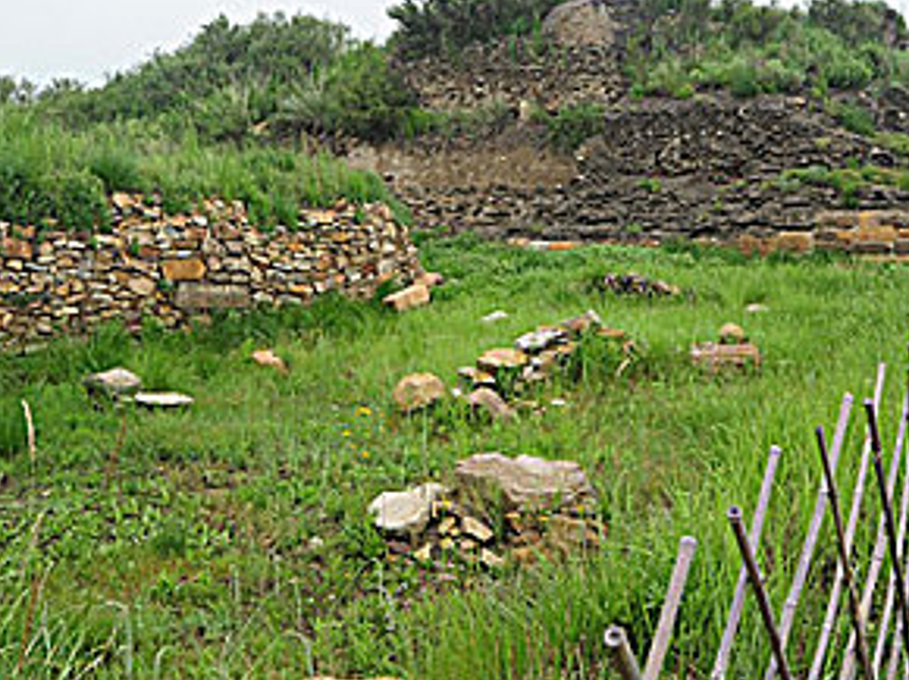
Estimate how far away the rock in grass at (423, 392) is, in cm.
586.7
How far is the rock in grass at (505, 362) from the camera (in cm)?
641.4
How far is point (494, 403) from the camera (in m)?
5.738
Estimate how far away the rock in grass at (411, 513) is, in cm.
406.2
